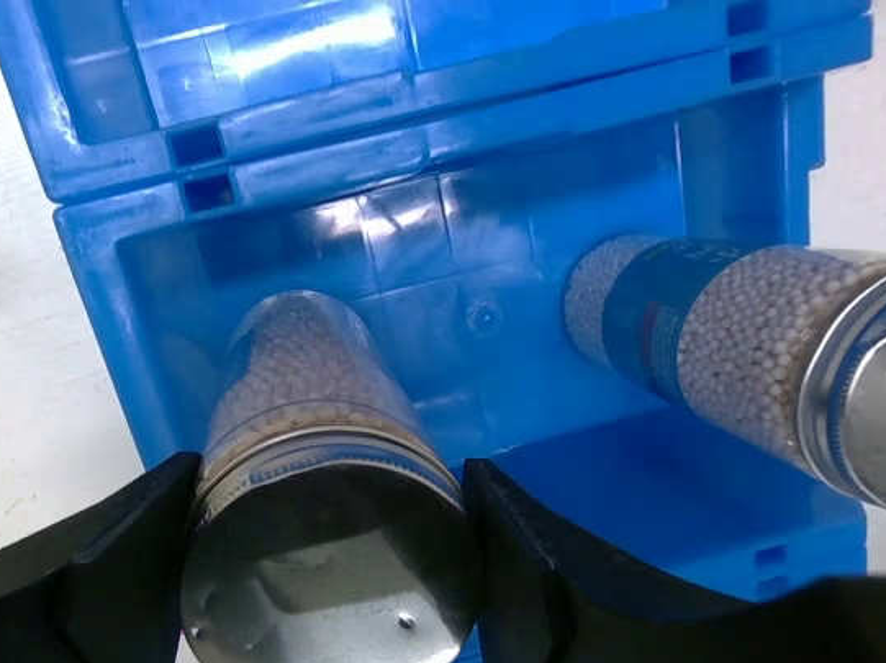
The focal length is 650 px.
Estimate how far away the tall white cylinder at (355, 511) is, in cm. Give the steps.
Physical size ≈ 4.9 cm
Endpoints: (197, 487), (471, 530)
Size in the image = √((471 − 197)² + (530 − 487)²) = 277 px
Depth = focal length × physical size ÷ size in the image = 650 × 4.9 ÷ 277 = 11.5 cm
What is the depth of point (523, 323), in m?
0.280
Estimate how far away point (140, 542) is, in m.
0.105
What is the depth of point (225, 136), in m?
0.148
